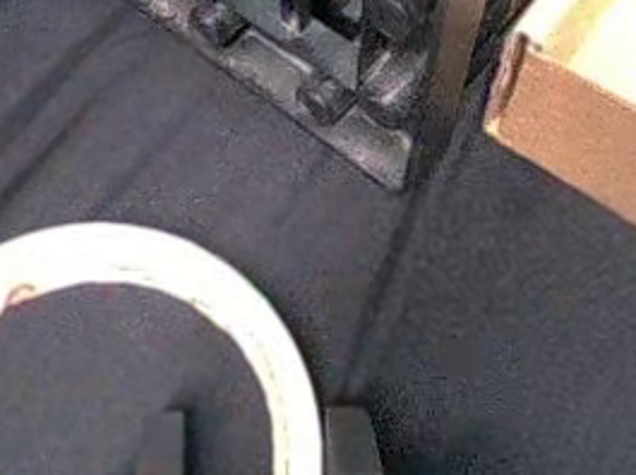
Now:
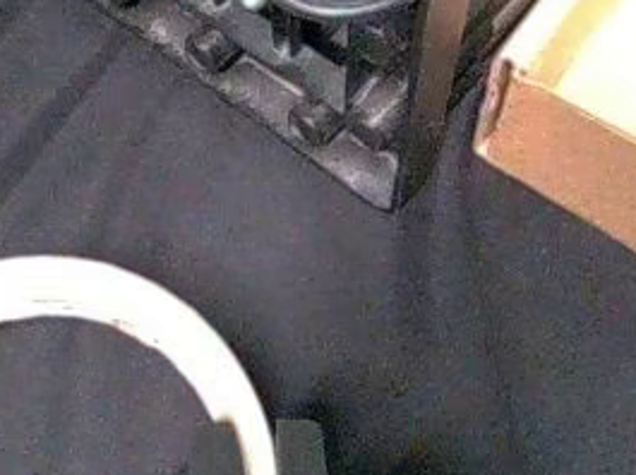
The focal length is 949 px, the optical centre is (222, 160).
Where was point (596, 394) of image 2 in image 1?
[611, 381]
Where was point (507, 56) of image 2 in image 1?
[522, 30]
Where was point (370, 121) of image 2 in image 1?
[383, 98]
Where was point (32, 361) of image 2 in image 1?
[28, 344]
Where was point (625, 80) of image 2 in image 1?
out of view
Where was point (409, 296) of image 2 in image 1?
[418, 279]
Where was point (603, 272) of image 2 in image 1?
[618, 256]
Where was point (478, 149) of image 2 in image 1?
[488, 128]
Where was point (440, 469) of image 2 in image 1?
[450, 457]
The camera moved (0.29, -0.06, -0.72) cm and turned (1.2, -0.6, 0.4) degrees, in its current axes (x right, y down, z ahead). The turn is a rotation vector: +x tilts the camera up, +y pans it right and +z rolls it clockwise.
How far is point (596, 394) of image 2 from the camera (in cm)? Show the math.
Same point in image 1: (611, 381)
Lens distortion: small
With the camera's turn undone = (611, 381) rotated by (-1.2, 0.6, -0.4) degrees = (626, 400)
Disparity in x = 626 - 596 = 30 px
Pixels from centre = 626 - 222 = 404 px
Depth = (focal length * move right - pixels from centre * move ahead) / disparity = (949 * 0.29 - 404 * (-0.72)) / 30 = (275.21 - (-290.88)) / 30 = 566.09 / 30 = 18.9 cm
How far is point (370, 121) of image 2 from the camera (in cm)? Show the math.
Same point in image 1: (383, 98)
Lens distortion: small
With the camera's turn undone = (383, 98) rotated by (-1.2, 0.6, -0.4) degrees = (393, 117)
Disparity in x = 393 - 370 = 23 px
Pixels from centre = 393 - 222 = 171 px
Depth = (focal length * move right - pixels from centre * move ahead) / disparity = (949 * 0.29 - 171 * (-0.72)) / 23 = (275.21 - (-123.12)) / 23 = 398.33 / 23 = 17.3 cm
